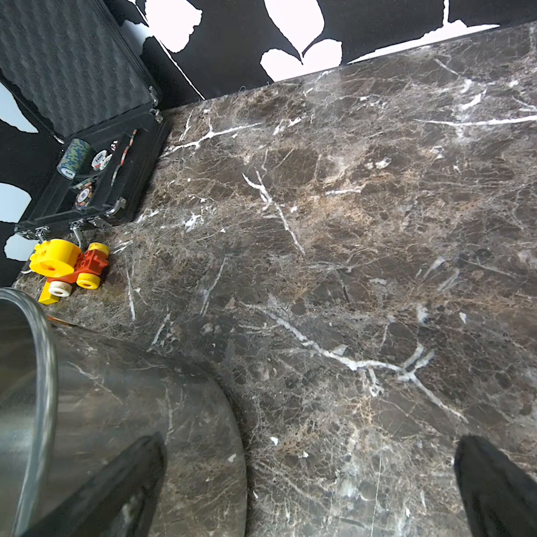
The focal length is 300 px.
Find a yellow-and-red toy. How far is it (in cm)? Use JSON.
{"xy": [67, 265], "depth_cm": 41.8}
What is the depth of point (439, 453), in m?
0.209
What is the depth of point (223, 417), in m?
0.257
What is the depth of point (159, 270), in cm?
40.5
